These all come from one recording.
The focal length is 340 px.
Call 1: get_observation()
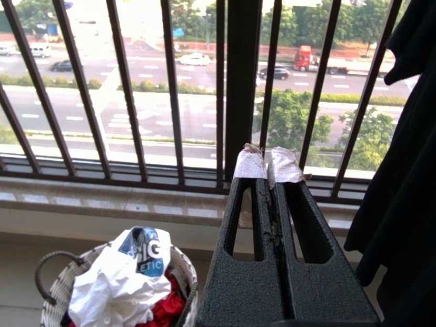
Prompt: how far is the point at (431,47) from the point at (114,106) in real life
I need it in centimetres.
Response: The direct distance between the point at (114,106) and the point at (431,47) works out to 82.9 cm.

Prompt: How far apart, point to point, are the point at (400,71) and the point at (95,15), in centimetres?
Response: The distance of the point at (400,71) from the point at (95,15) is about 69.2 cm.

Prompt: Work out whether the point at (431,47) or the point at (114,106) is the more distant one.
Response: Between the point at (431,47) and the point at (114,106), the one lying at greater depth is the point at (114,106).

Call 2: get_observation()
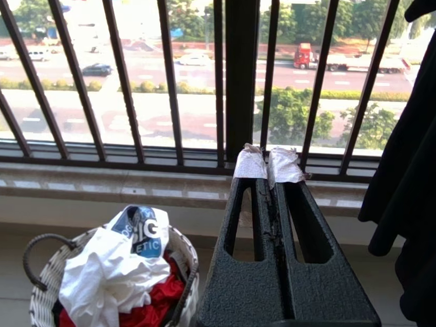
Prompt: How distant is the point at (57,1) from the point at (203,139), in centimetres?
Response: The distance of the point at (203,139) from the point at (57,1) is about 52.7 cm.

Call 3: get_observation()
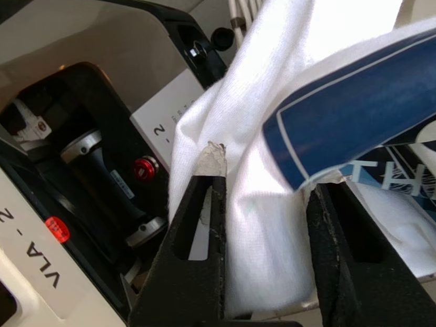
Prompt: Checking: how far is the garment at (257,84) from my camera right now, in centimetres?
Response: The depth of the garment at (257,84) is 13.2 cm.

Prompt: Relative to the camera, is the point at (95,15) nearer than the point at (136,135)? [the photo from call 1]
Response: Yep.

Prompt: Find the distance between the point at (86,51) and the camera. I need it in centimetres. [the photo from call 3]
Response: Along the camera's viewing axis, the point at (86,51) is 36.0 cm out.

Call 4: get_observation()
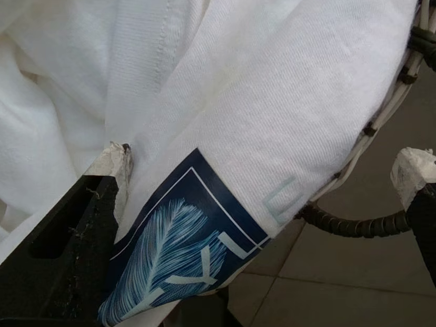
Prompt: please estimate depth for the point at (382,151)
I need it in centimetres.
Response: The scene depth at the point at (382,151) is 60.7 cm.

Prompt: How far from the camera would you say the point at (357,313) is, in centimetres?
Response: The camera is separated from the point at (357,313) by 84.9 cm.

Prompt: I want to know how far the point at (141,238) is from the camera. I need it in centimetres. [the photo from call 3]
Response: The camera sees the point at (141,238) at a depth of 40.9 cm.

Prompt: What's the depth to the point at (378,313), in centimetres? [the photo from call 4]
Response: The camera sees the point at (378,313) at a depth of 86.4 cm.

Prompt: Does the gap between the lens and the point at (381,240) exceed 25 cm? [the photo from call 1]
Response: Yep.

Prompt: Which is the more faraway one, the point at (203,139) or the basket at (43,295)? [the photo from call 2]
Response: Given the point at (203,139) and the basket at (43,295), the farther one from the lens is the point at (203,139).

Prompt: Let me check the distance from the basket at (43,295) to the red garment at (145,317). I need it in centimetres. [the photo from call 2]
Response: Straight-line distance, the basket at (43,295) to the red garment at (145,317): 26.9 cm.

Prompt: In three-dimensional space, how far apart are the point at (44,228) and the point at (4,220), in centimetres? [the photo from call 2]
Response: As the crow flies, the point at (44,228) to the point at (4,220) is 13.9 cm.

